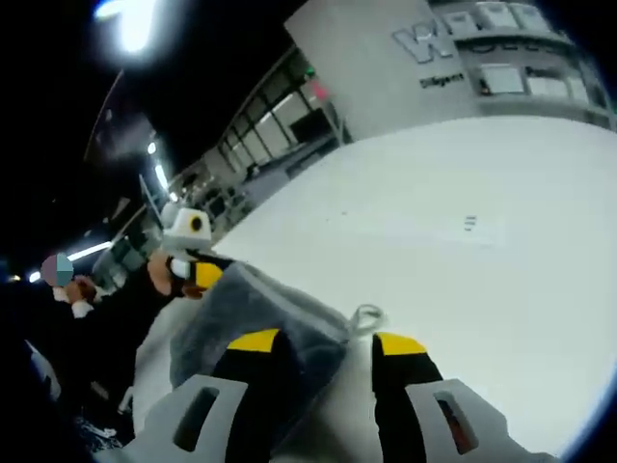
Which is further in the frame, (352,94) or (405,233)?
(352,94)

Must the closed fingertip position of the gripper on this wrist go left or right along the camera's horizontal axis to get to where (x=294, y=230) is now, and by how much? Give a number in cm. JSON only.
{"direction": "left", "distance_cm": 6.6}

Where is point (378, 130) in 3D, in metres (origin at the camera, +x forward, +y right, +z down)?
(2.204, 0.695, -1.366)

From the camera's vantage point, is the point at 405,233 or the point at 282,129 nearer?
the point at 405,233

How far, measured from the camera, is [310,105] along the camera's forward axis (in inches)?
121.34

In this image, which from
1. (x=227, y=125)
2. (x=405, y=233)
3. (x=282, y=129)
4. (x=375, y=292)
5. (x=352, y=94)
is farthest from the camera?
(x=227, y=125)

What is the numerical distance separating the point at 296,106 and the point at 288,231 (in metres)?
3.83

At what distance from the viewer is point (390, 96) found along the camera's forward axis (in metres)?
1.83

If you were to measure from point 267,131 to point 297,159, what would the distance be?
108.72 inches

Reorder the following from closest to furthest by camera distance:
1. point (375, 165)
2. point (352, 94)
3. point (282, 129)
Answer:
point (375, 165) < point (352, 94) < point (282, 129)

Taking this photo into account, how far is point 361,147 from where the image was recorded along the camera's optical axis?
0.74m

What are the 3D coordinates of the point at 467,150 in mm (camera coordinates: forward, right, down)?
(307, 293, -182)

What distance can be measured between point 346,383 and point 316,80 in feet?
9.57

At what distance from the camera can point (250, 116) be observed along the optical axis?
4002mm

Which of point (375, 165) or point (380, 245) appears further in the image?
point (375, 165)

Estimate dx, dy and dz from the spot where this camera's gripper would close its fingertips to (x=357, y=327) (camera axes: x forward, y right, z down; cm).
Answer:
(3.4, 1.8, 1.9)

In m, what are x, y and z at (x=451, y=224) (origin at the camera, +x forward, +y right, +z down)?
(0.195, 0.144, -0.018)

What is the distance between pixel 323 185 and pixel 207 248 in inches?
13.57

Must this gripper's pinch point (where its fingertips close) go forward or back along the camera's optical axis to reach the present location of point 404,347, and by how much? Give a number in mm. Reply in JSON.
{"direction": "back", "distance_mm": 45}

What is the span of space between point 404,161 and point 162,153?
19.565ft

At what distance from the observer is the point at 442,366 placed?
0.10 meters

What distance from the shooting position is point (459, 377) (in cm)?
8.6

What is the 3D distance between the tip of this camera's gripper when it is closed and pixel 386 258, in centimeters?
10.6

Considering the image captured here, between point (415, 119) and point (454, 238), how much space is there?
7.866 feet

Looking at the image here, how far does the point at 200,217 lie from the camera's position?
284 millimetres

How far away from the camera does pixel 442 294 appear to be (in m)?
0.14

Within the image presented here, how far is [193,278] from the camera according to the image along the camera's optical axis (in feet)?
0.80
